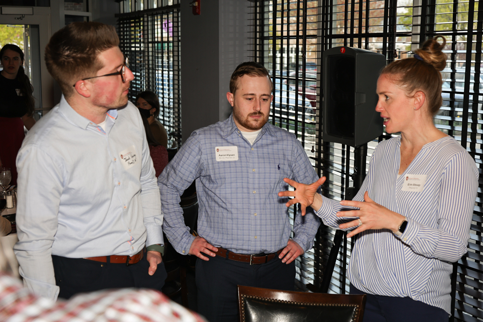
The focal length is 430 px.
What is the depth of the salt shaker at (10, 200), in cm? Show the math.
Edge pixels: (9, 191), (9, 208)
Actual span: about 12.2 cm
Span in pixels = 208 - 191 = 17 px
Depth = focal length * actual span / span in pixels = 430 * 12.2 / 17 = 308.6 cm
